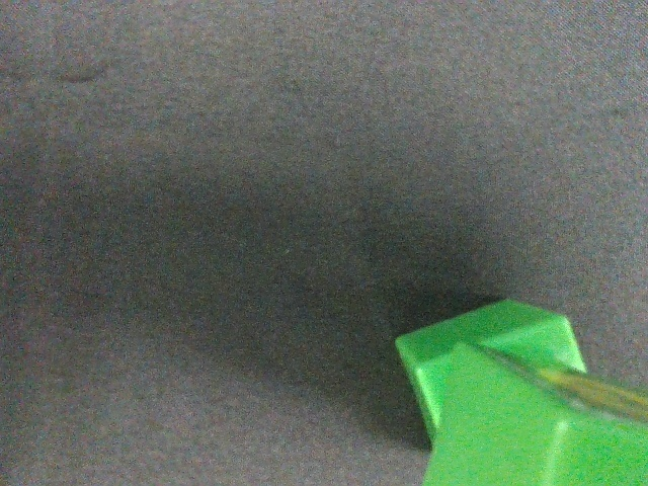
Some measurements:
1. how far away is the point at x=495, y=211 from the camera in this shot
15.6 centimetres.
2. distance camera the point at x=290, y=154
15.7 centimetres.
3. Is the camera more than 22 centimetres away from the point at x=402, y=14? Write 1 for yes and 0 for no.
0
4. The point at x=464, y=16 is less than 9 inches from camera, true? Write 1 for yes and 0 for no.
1
